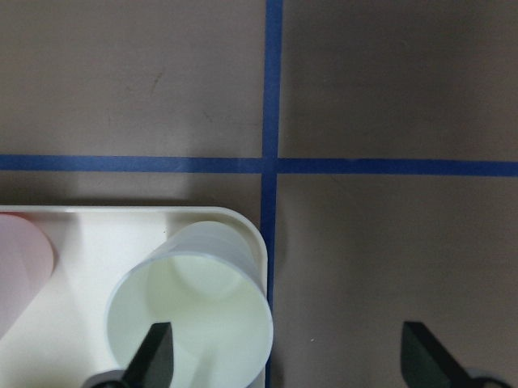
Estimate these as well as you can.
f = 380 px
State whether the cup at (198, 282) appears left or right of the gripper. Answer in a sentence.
To center on the cup at (198, 282), the arm must translate left.
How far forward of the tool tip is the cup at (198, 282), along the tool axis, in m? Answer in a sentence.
The forward offset of the cup at (198, 282) from the gripper's fingertips along the approach axis is 0.093m.
